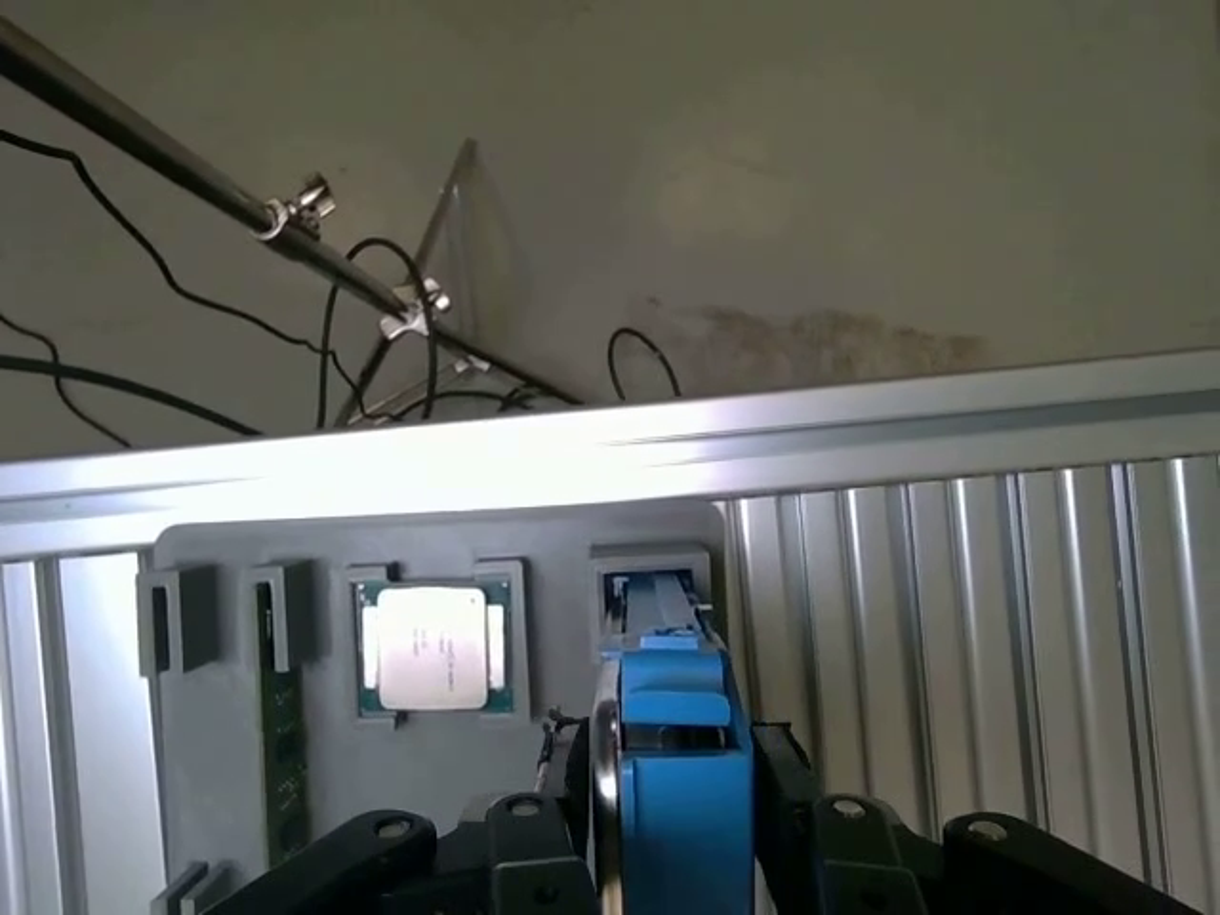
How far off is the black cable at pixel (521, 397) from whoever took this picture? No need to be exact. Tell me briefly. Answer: Estimated at 108 centimeters.
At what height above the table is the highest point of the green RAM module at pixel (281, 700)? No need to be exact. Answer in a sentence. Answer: It reaches 2 centimeters.
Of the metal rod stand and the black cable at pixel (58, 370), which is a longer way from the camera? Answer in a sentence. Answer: The farther one is the black cable.
